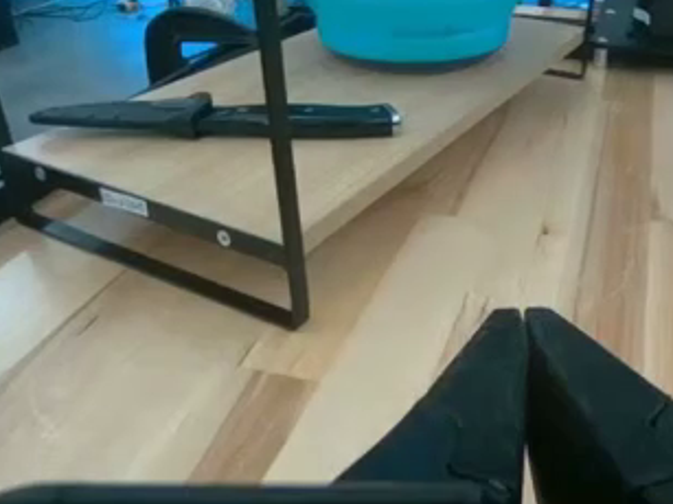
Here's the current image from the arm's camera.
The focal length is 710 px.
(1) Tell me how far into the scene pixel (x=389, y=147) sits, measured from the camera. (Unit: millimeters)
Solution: 392 millimeters
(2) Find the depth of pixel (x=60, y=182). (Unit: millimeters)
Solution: 399 millimeters
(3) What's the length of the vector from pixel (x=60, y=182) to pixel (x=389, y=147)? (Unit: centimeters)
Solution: 17.2 centimeters
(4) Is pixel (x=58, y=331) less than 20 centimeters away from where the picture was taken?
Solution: nope
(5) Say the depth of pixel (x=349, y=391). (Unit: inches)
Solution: 11.9 inches
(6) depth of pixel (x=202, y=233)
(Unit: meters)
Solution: 0.346 meters
